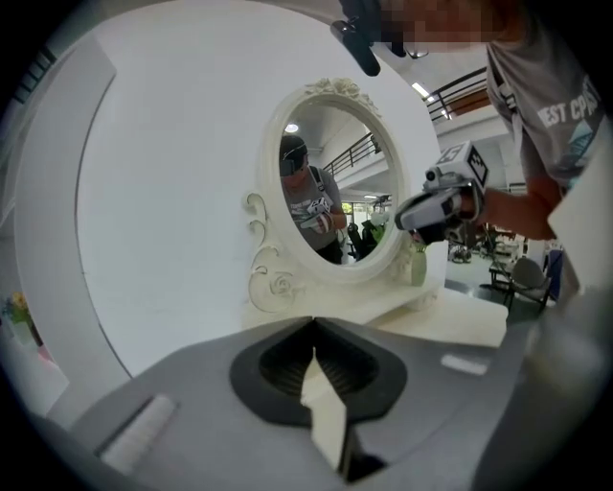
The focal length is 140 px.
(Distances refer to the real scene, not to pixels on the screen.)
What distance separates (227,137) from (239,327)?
499mm

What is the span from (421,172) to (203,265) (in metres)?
0.998

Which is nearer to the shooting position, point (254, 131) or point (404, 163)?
point (254, 131)

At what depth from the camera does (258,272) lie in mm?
331

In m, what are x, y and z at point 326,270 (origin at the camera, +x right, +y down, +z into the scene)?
(0.049, 0.065, 0.396)

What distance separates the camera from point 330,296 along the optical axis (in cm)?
40.8

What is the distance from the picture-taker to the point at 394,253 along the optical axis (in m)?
0.494

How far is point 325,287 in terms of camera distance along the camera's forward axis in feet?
1.304

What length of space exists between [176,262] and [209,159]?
268 mm

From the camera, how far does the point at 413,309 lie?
49.5 cm

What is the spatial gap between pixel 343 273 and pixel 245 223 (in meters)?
0.302

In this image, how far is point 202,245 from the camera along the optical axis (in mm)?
303

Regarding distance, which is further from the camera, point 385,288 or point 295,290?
point 385,288

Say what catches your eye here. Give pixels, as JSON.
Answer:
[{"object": "oval mirror", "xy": [330, 182]}]

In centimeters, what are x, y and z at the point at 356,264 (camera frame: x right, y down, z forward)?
(15.9, 5.5, 46.1)

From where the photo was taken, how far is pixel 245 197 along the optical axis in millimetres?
306

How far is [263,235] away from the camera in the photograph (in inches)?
12.90
